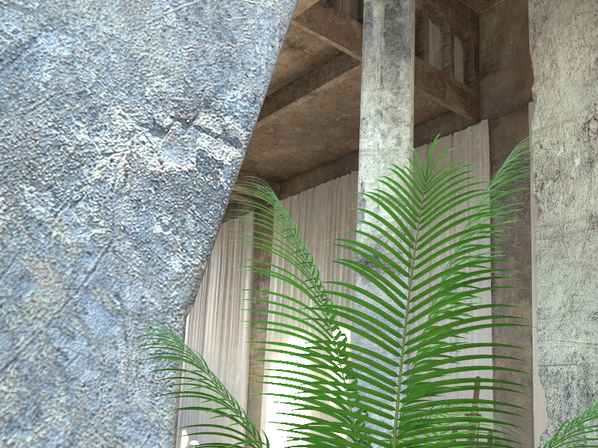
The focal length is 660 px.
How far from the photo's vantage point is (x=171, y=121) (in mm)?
1429

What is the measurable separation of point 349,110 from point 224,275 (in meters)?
8.06

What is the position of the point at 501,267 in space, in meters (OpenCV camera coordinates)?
(4.27, 0.93, 14.04)

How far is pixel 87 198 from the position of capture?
49.6 inches

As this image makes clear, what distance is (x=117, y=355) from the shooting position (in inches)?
48.3

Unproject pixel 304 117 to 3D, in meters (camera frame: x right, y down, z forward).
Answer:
(0.12, -2.64, 16.84)

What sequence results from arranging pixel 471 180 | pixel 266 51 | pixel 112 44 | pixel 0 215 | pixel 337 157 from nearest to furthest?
1. pixel 0 215
2. pixel 112 44
3. pixel 266 51
4. pixel 471 180
5. pixel 337 157

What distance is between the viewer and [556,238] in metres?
3.83

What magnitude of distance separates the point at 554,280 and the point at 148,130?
3.00 m

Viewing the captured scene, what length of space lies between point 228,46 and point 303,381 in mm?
1039

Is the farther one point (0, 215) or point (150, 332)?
point (150, 332)

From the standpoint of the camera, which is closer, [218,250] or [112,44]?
[112,44]

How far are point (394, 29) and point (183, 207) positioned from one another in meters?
3.33

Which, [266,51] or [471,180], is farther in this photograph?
[471,180]

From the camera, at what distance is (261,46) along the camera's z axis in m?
1.65

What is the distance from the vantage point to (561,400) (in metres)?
3.54

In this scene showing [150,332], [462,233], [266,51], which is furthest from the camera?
[266,51]

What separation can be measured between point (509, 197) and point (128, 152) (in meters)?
13.9

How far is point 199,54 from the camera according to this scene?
4.98 ft

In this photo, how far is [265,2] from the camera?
5.54 feet

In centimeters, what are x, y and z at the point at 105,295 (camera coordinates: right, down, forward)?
(-37, 14, 124)

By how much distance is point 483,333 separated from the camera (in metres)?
13.8

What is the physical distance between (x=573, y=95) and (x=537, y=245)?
895mm
